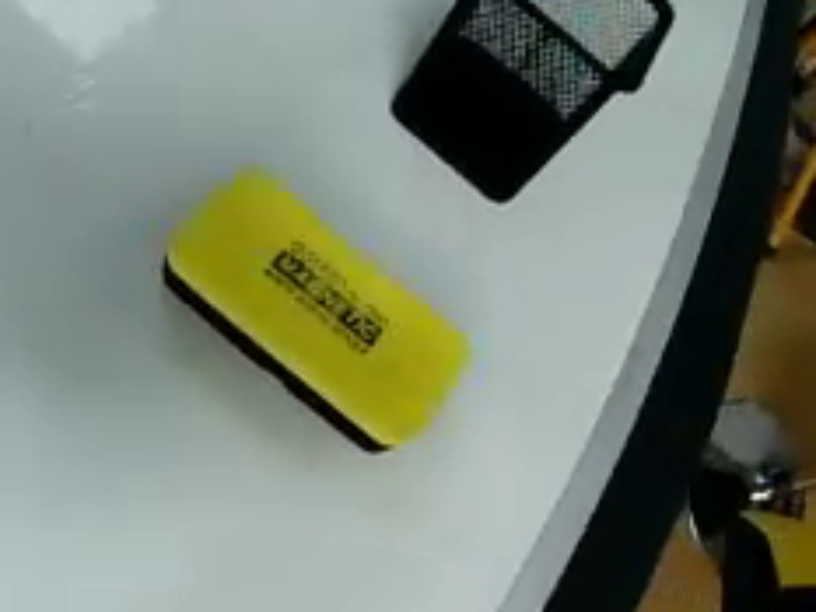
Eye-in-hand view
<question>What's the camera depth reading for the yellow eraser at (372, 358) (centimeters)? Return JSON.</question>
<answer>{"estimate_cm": 25.1}</answer>
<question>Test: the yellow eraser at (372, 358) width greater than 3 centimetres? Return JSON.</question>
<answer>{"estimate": true}</answer>
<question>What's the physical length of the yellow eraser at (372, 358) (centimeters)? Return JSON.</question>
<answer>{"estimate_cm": 10.8}</answer>
